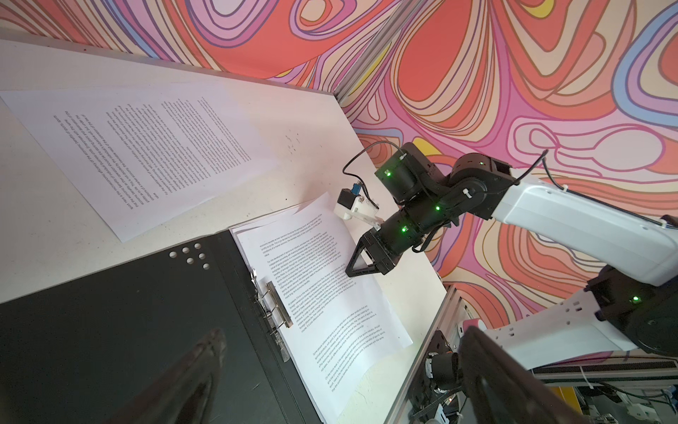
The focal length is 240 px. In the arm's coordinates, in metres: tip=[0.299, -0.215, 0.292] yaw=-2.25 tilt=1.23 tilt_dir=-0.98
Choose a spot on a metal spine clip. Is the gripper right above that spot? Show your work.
Metal spine clip: pixel (260, 298)
Spot straight below the gripper: (182, 385)
Offset right in the image ~ 0.069 m
Offset up in the image ~ 0.104 m
Image right, in the arm's axes = (cos(yaw), sin(yaw)) = (cos(-2.25), sin(-2.25)) = (-0.628, -0.778)
Image up, in the arm's axes = (-sin(yaw), cos(yaw)) = (0.778, -0.628)
Move = offset right * image right + offset up * image up = 0.069 * (-0.628, -0.778) + 0.104 * (0.778, -0.628) = (0.038, -0.119) m
Goal = tip + move = (0.299, -0.215) + (0.038, -0.119) = (0.337, -0.334) m
Distance to move = sqrt(0.038**2 + (-0.119)**2) = 0.125 m
Lined up (within 0.02 m)? 0.125 >= 0.02, so no
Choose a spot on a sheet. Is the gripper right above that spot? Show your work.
Sheet: pixel (152, 149)
Spot straight below the gripper: (182, 385)
Offset right in the image ~ -0.137 m
Offset up in the image ~ 0.272 m
Image right, in the arm's axes = (cos(yaw), sin(yaw)) = (cos(-2.25), sin(-2.25)) = (-0.628, -0.778)
Image up, in the arm's axes = (-sin(yaw), cos(yaw)) = (0.778, -0.628)
Move = offset right * image right + offset up * image up = -0.137 * (-0.628, -0.778) + 0.272 * (0.778, -0.628) = (0.298, -0.064) m
Goal = tip + move = (0.299, -0.215) + (0.298, -0.064) = (0.597, -0.279) m
Distance to move = sqrt(0.298**2 + (-0.064)**2) = 0.305 m
Lined up (within 0.02 m)? 0.305 >= 0.02, so no
